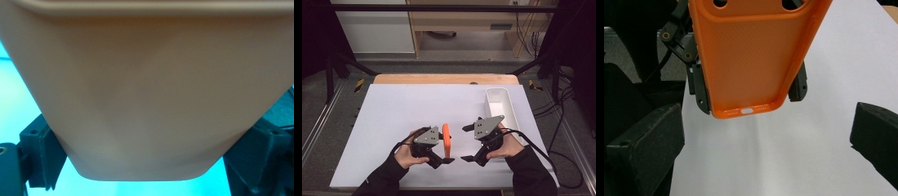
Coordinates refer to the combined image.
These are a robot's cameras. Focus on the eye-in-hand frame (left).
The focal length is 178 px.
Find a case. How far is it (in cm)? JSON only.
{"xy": [134, 94], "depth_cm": 5.0}
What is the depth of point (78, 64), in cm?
4.2
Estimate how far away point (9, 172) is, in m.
0.054
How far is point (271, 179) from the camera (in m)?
0.062
